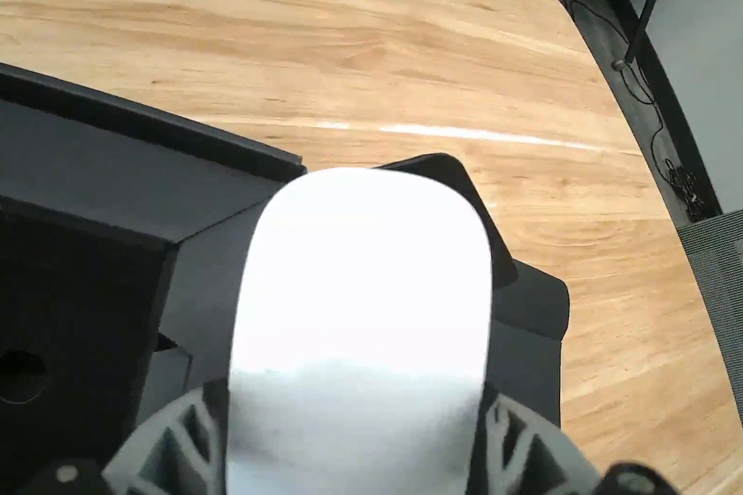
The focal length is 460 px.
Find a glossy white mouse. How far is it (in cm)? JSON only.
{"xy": [357, 363], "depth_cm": 9.9}
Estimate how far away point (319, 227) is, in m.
0.10
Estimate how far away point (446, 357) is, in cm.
9.8
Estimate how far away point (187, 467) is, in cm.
8.2
